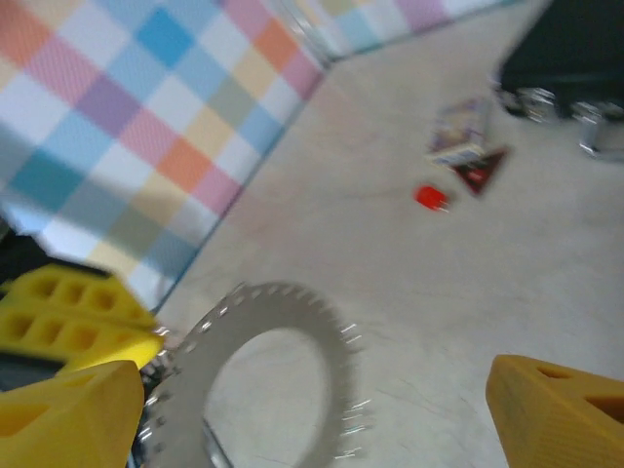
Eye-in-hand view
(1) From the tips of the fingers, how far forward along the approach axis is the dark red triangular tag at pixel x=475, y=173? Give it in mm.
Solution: 326 mm
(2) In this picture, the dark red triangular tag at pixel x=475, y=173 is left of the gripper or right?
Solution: right
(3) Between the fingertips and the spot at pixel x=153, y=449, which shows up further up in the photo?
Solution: the fingertips
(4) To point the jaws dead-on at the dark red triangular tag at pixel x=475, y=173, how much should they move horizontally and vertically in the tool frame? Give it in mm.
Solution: right by 175 mm, down by 47 mm
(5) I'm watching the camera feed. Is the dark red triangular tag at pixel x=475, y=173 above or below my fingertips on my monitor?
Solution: above
